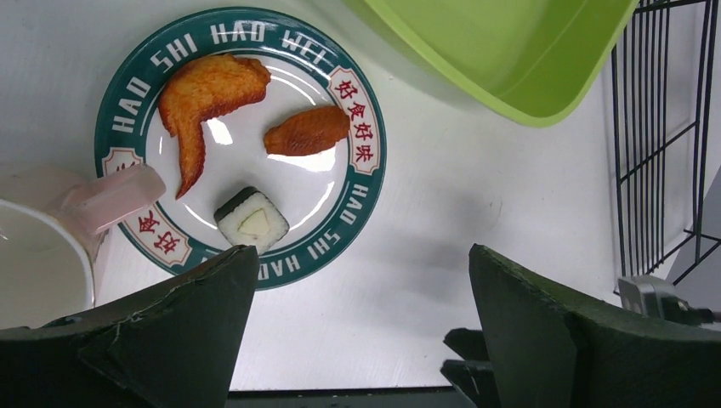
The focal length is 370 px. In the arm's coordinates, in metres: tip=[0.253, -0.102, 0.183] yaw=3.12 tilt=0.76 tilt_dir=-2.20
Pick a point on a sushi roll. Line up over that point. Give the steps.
Sushi roll: at (251, 223)
Going straight down, the gripper lands at: (265, 180)
Offset right in the picture ≈ -0.017 m
Offset up in the picture ≈ -0.024 m
Picture right, in the arm's axes = (cos(yaw), sin(yaw)) = (cos(3.12), sin(3.12)) = (-1.000, 0.022)
Picture up, in the arm's axes = (-sin(yaw), cos(yaw)) = (-0.022, -1.000)
Move = offset right * picture right + offset up * picture up = -0.017 * (-1.000, 0.022) + (-0.024) * (-0.022, -1.000) = (0.018, 0.024) m
Target = tip + move = (0.253, -0.102) + (0.018, 0.024) = (0.271, -0.078) m
Distance to move = sqrt(0.018^2 + 0.024^2) = 0.030 m
Already lined up (within 0.02 m)? 0.030 >= 0.02, so no
